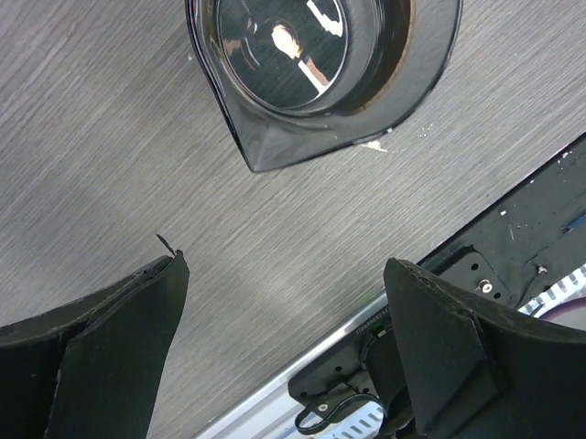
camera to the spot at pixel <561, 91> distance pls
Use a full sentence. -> The camera sees the spot at pixel <561, 91> at a depth of 239 mm.
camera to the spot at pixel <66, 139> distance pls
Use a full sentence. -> The camera sees the spot at pixel <66, 139> at a depth of 214 mm.
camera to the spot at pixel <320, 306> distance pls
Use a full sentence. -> The camera sees the spot at pixel <320, 306> at a depth of 288 mm.
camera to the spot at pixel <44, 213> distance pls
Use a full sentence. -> The camera sees the spot at pixel <44, 213> at a depth of 231 mm.
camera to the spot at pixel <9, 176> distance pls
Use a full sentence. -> The camera sees the spot at pixel <9, 176> at a depth of 219 mm.
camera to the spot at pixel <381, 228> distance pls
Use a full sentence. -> The camera sees the spot at pixel <381, 228> at a depth of 265 mm.
